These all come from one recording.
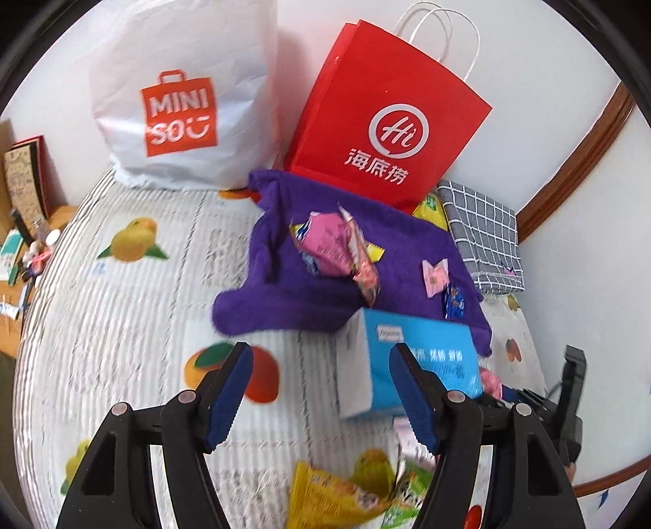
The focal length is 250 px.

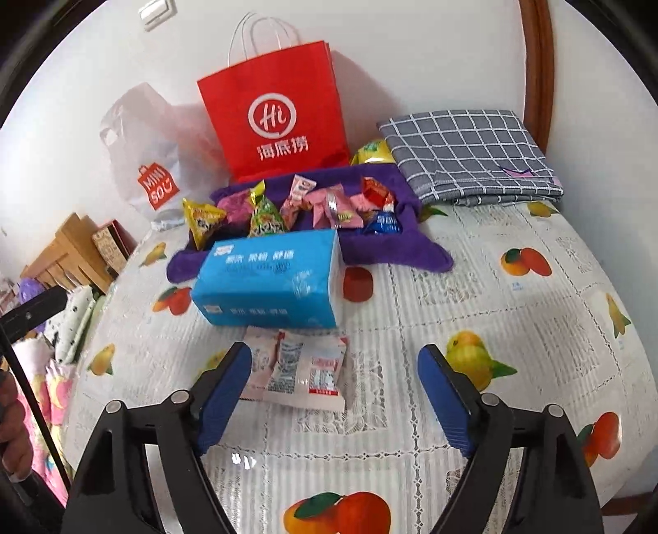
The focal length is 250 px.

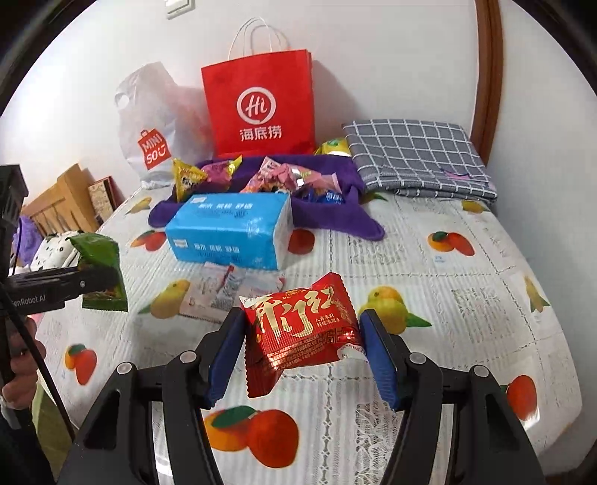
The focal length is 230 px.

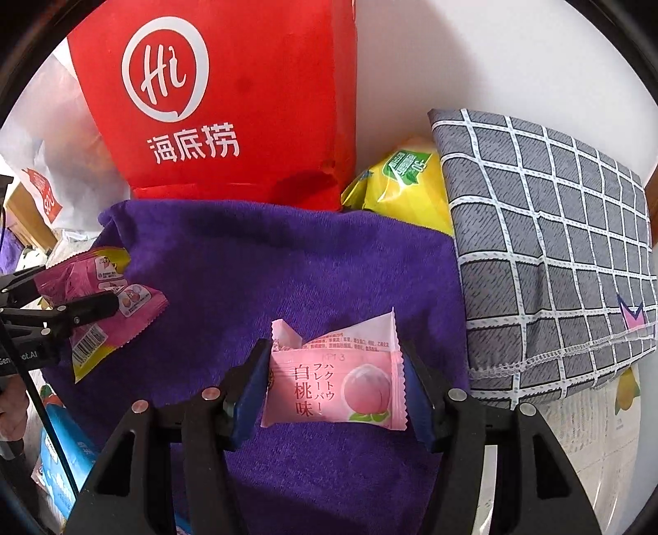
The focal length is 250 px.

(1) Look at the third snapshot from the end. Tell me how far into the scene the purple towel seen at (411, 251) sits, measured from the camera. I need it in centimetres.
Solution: About 27.5 cm from the camera.
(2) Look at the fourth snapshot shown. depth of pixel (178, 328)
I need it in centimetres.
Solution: 16.1 cm.
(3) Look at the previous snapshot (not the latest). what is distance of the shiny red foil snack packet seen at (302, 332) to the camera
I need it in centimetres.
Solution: The depth is 9.9 cm.
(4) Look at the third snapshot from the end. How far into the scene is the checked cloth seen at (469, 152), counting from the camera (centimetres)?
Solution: Around 38.3 cm.
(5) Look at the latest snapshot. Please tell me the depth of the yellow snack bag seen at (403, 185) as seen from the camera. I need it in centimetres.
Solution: I'd say 17.1 cm.
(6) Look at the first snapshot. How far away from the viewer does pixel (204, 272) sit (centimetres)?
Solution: Approximately 23.3 cm.
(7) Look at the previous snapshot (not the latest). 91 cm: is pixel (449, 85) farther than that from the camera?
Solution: No
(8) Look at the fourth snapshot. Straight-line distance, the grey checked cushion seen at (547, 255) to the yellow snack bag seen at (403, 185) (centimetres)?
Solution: I get 12.2 cm.
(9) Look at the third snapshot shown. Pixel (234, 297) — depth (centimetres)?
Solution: The camera is 21.7 cm from pixel (234, 297).
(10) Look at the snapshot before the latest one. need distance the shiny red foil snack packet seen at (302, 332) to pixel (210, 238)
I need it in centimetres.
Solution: About 20.1 cm apart.
